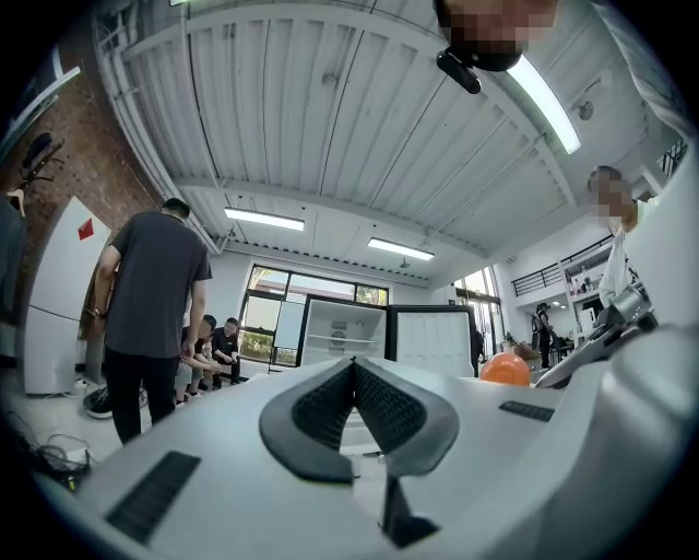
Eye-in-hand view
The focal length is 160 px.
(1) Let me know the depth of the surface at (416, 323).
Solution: 0.73 meters
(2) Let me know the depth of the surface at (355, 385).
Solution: 0.10 meters
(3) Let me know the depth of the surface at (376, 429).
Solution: 0.08 meters
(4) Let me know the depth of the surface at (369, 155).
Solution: 1.54 meters
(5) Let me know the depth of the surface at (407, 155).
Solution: 1.49 meters
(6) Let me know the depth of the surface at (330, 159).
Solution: 1.60 meters
